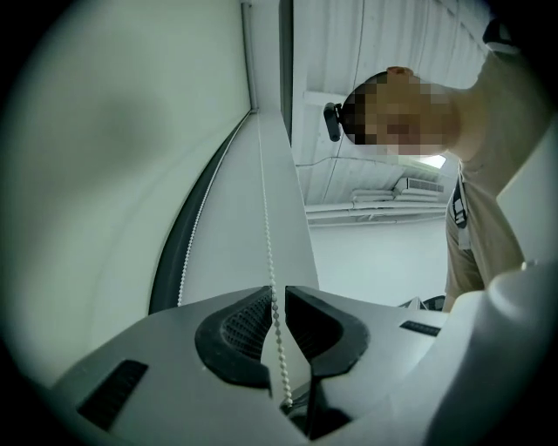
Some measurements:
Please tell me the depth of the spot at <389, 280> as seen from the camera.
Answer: About 161.4 cm.
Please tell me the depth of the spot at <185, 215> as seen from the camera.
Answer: About 22.2 cm.
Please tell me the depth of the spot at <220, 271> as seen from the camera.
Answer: About 22.0 cm.
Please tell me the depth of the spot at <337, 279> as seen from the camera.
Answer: About 167.7 cm.
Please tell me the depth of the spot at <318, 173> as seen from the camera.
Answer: About 172.1 cm.
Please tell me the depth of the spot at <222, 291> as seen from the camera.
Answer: About 20.0 cm.
